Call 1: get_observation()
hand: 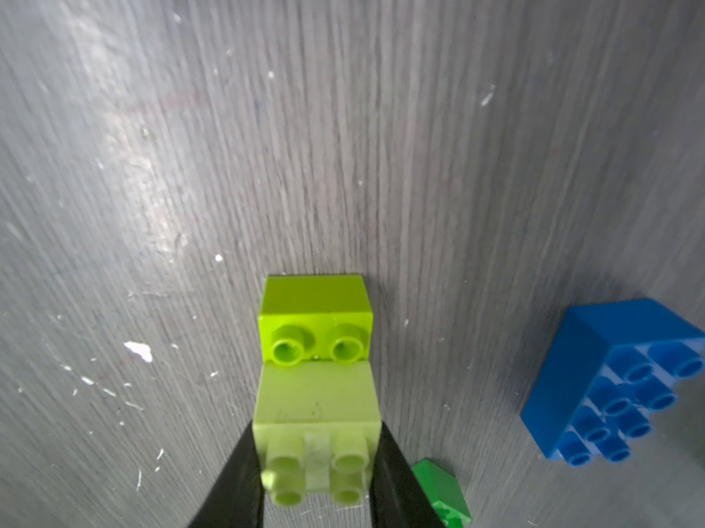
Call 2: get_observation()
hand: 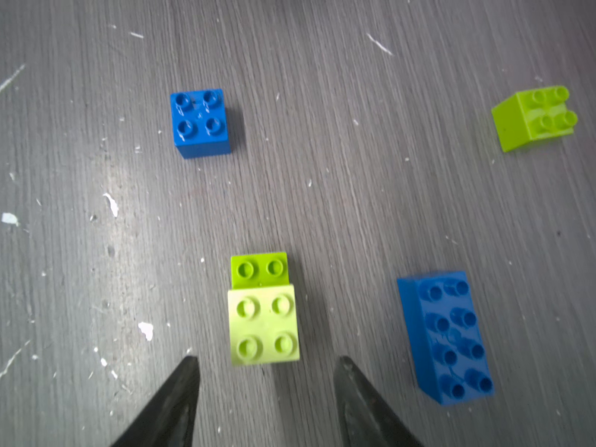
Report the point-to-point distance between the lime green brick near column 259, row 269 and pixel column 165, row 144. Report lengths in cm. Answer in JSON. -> {"estimate_cm": 10.1}
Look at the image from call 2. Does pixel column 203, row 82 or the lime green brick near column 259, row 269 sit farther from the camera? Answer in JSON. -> {"estimate": "pixel column 203, row 82"}
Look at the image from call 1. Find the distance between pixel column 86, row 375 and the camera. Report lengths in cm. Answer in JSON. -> {"estimate_cm": 10.4}
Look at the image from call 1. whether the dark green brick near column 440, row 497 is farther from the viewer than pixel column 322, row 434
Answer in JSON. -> {"estimate": true}
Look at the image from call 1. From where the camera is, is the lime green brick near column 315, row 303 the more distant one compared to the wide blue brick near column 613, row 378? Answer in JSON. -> {"estimate": false}
